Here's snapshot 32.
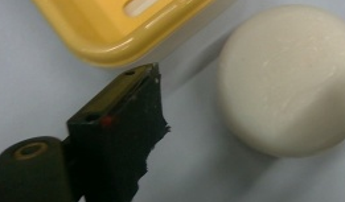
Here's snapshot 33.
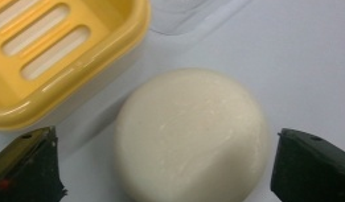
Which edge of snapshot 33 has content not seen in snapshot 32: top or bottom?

top

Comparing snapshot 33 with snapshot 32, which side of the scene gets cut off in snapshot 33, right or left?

left

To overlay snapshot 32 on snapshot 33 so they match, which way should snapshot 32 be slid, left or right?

left

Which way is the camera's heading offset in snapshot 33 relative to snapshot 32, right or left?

right

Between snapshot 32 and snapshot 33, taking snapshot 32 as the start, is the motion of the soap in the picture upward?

no

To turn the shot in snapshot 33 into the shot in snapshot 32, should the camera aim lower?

yes

